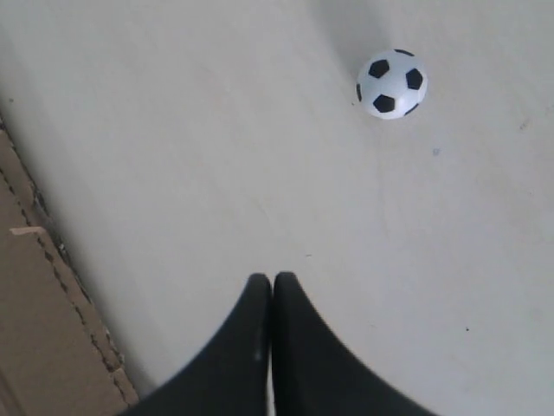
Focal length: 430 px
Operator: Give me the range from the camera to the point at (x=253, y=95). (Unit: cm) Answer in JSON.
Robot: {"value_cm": 24.5}
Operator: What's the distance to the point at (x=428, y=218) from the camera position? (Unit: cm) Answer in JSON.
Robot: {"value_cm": 24.7}
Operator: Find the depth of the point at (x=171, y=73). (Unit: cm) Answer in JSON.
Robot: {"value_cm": 24.4}
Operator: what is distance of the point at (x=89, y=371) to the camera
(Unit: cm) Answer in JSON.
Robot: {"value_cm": 23.4}
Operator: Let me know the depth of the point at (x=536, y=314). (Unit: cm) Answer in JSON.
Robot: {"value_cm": 25.0}
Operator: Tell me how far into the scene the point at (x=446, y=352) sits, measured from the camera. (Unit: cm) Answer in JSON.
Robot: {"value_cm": 25.1}
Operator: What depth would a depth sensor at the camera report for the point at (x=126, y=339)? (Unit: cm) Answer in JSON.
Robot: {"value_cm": 24.9}
